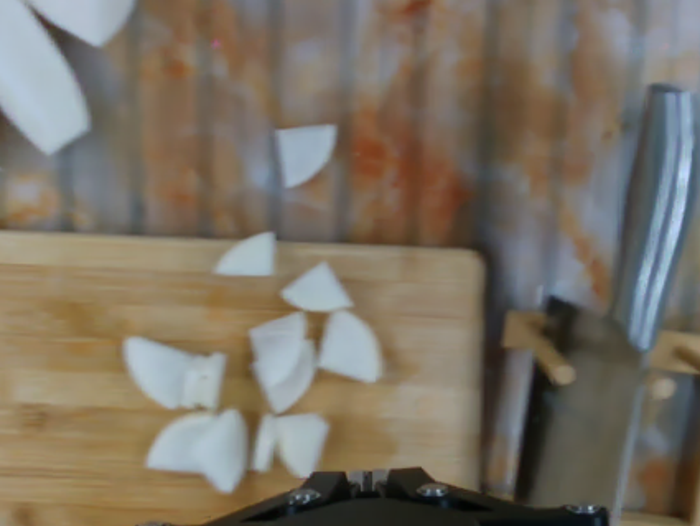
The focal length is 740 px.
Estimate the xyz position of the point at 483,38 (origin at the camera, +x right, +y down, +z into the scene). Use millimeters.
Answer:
(74, -123, 412)

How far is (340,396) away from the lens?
421mm

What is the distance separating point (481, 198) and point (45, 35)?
9.98 inches

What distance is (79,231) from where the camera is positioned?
1.435 ft

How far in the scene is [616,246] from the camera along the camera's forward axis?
0.420 m

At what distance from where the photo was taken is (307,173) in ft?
1.381

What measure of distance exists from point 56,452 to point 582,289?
0.317 meters

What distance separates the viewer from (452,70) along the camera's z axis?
1.362 ft

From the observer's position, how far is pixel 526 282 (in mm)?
426

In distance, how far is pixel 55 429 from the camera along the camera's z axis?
43.2cm

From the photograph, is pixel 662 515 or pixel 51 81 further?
pixel 662 515

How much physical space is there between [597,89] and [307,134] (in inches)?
6.41

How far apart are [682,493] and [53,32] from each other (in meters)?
0.449

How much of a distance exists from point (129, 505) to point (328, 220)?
202mm

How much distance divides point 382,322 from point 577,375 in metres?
0.108

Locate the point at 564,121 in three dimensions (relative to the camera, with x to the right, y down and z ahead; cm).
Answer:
(12.0, -7.9, 41.5)

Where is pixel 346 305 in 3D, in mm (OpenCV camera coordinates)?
(-2, 24, 410)

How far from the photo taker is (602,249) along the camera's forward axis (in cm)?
42.1

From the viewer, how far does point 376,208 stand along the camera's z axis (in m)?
0.426
